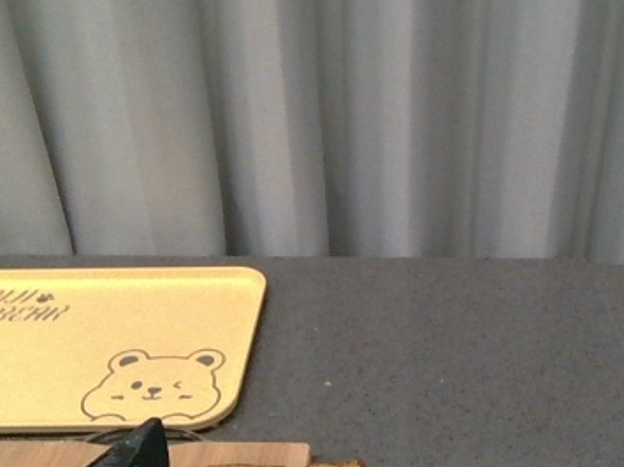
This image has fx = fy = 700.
Estimate depth: pixel (459, 144). Use cm. Roughly is fine. Say it as you would aloud. Seventy-two centimetres
Pixel (120, 2) or pixel (424, 406): which one is nearer the camera? Pixel (424, 406)
What depth would a depth sensor at the camera report for pixel (269, 88)? Use cm. Roughly is fine. Say it as you would aloud. Sixty-eight centimetres
i need the depth for pixel (398, 411)
Use cm. Roughly is fine. Say it as you would aloud. Fifty-two centimetres
Which is at less depth: pixel (566, 388) or pixel (278, 130)? Pixel (566, 388)
